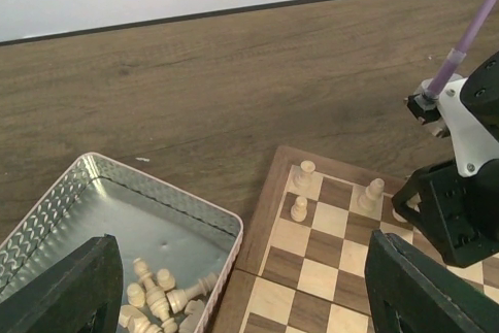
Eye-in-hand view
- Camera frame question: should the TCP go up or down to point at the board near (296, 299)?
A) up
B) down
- B
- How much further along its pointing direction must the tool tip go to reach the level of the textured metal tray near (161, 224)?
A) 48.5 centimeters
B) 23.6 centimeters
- B
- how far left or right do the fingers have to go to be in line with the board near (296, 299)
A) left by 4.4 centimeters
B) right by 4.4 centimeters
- B
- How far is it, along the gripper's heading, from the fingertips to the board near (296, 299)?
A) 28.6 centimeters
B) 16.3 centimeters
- B
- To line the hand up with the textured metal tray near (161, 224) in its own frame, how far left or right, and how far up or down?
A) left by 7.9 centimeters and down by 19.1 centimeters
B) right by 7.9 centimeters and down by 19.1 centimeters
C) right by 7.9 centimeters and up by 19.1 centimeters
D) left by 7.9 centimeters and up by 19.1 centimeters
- A
